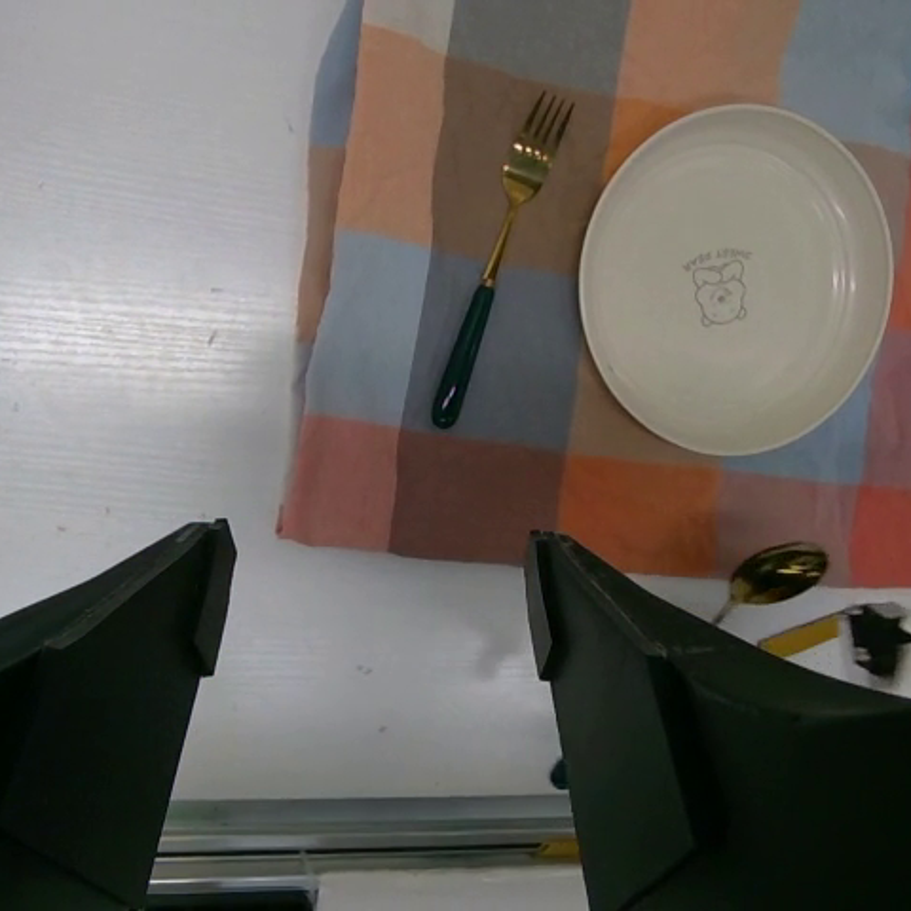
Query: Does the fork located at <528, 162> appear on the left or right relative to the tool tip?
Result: right
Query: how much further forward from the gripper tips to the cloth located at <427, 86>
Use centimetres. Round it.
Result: 32 cm
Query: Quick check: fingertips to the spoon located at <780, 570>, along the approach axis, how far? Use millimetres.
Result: 162 mm
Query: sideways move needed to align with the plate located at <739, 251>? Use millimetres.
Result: right 205 mm
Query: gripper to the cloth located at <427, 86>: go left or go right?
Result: right
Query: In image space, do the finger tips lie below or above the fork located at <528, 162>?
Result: below
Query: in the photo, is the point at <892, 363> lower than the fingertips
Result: no
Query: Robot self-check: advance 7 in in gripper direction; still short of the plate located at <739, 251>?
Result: yes
